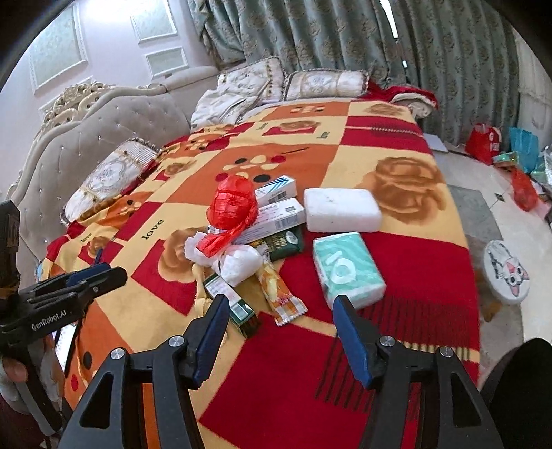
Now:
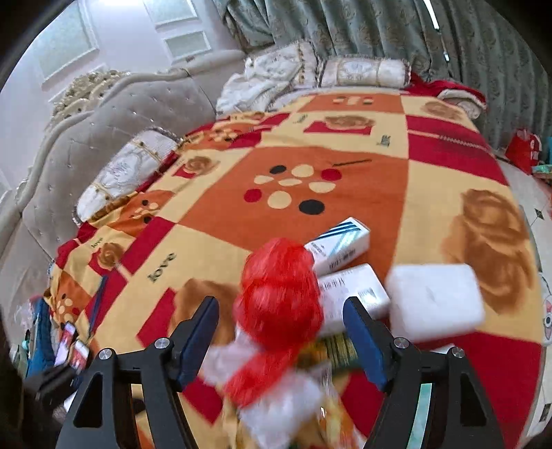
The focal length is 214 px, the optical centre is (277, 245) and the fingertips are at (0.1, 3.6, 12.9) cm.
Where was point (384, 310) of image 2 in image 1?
[301, 215]
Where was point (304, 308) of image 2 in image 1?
[246, 203]
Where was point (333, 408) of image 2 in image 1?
[271, 272]
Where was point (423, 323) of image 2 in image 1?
[322, 213]
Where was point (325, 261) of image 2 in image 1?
[264, 196]
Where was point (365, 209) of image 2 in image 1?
[297, 174]
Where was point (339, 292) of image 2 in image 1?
[272, 210]
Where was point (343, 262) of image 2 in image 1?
[278, 199]
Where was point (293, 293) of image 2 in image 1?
[239, 197]
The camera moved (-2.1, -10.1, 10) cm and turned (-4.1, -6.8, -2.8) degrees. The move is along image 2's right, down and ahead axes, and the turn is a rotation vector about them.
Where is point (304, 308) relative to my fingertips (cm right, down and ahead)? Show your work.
In image 1: (246, 203)
Lens distortion: small
Without the rotation = (246, 203) rotated by (4.1, 6.8, 2.8) degrees = (274, 186)
Disparity in y = 186 - 308 = -122 px
Pixels from centre = 186 - 245 = -59 px
Depth = (focal length · move down - pixels from centre · move ahead) / disparity = (214 · (-10.1) - (-59) · 10) / (-122) = (-2161.4 - (-590)) / (-122) = -1571.4 / (-122) = 12.9 cm
Right of the camera = (x - centre x) · depth / focal length = (304 - 277) · 12.9 / 214 = 1.6 cm
Down from the camera = (y - centre y) · depth / focal length = (308 - 245) · 12.9 / 214 = 3.8 cm
From the fingertips = (right, down, depth) - fingertips = (1.6, 3.8, 12.9) - (0.1, 3.6, 12.9) = (1.5, 0.2, 0.0) cm
Is that point where the fingertips would close? yes
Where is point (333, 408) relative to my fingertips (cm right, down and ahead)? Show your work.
In image 1: (271, 272)
Lens distortion: too large to triangulate
Depth ≈ 11.0 cm
Right of the camera ≈ 3.8 cm
Down from the camera ≈ 11.0 cm
From the fingertips = (right, down, depth) - fingertips = (3.8, 11.0, 11.0) - (0.1, 3.6, 12.9) = (3.7, 7.4, -1.9) cm
Is that point where the fingertips would close? no
